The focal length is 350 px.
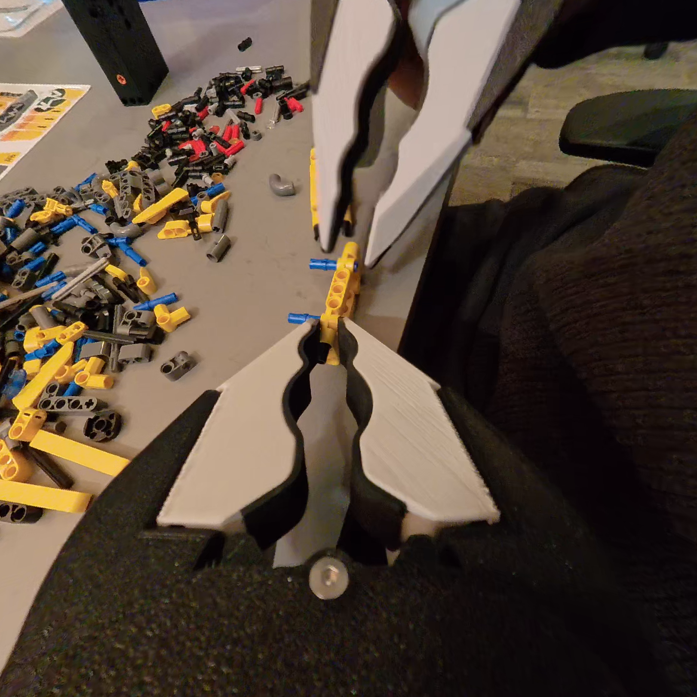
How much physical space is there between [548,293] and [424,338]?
9.9 centimetres

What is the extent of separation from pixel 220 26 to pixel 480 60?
0.374 m

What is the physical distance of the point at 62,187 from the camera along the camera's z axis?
0.245 m

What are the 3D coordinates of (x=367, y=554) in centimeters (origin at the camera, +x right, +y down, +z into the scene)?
(0.7, 8.1, 13.4)

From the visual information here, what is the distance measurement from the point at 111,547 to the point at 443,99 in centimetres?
16.7

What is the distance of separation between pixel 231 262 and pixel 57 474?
0.137 m

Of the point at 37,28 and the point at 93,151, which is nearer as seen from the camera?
the point at 93,151

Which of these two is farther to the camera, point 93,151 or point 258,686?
point 93,151

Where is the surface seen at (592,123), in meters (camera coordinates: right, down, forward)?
(0.223, -0.206, 0.337)

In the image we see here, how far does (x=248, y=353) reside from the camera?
17.5 centimetres

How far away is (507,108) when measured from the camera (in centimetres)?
142.4

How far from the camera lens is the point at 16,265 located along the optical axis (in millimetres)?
212

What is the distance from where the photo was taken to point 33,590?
13.0 centimetres

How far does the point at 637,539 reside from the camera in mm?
119

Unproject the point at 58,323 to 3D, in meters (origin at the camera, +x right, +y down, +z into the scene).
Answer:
(-0.164, -0.013, 0.188)

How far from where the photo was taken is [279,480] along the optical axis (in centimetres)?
6.9

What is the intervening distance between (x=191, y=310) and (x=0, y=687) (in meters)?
0.169

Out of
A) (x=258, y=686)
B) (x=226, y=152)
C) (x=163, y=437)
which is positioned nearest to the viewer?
(x=258, y=686)

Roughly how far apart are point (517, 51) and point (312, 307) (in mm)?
126

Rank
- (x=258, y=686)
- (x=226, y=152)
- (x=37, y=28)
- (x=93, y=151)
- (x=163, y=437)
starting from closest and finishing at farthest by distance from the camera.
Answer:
(x=258, y=686), (x=163, y=437), (x=226, y=152), (x=93, y=151), (x=37, y=28)

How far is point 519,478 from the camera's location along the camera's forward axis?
0.238 feet

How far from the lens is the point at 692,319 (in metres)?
0.115
